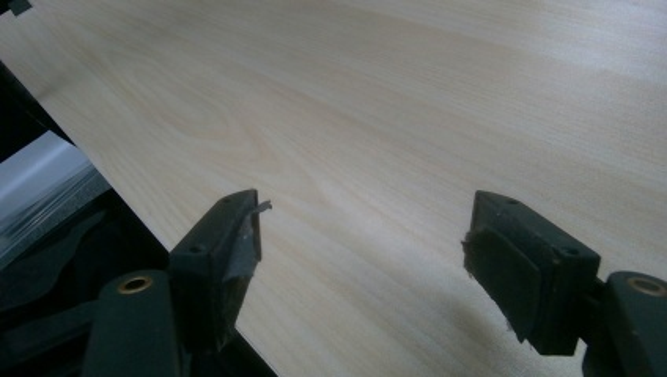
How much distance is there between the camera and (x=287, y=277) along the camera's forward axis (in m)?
0.140

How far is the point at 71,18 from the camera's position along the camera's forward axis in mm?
339

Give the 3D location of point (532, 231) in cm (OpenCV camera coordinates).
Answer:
(4.3, 0.9, 7.3)

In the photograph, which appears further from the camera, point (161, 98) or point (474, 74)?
point (161, 98)

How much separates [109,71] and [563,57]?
1.012 ft

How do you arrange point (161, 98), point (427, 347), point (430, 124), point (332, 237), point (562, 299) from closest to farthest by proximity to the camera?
1. point (562, 299)
2. point (427, 347)
3. point (332, 237)
4. point (430, 124)
5. point (161, 98)

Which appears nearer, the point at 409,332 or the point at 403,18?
the point at 409,332

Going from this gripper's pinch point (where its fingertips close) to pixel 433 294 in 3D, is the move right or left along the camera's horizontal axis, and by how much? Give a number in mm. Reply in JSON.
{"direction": "right", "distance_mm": 27}

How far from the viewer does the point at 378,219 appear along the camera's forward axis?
14.5cm

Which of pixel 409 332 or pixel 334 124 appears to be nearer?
pixel 409 332

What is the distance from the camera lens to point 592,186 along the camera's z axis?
13.1 centimetres

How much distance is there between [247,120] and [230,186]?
4.5cm

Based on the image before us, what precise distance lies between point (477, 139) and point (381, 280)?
7.8 cm

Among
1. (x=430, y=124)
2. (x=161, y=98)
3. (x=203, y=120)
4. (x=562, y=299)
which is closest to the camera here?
(x=562, y=299)

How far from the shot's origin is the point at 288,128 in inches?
7.34

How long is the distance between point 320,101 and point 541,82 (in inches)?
4.39

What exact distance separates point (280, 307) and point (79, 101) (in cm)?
23.5

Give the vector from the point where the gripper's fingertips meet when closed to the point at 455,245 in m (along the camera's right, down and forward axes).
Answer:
(0.038, 0.016, 0.018)

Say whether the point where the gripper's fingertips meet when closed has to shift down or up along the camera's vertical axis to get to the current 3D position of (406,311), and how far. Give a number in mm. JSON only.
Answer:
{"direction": "down", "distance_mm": 38}

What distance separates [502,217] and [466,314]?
1.97 inches

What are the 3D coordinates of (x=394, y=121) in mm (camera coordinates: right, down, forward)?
(31, -33, 172)

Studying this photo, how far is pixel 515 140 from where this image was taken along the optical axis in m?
0.150

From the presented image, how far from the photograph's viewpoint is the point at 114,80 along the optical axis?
0.846ft

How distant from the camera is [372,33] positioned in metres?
0.215

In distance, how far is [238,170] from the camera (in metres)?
0.178

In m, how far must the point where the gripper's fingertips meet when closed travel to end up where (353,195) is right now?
0.041

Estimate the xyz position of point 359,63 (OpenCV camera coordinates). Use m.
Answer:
(0.016, -0.074, 0.202)
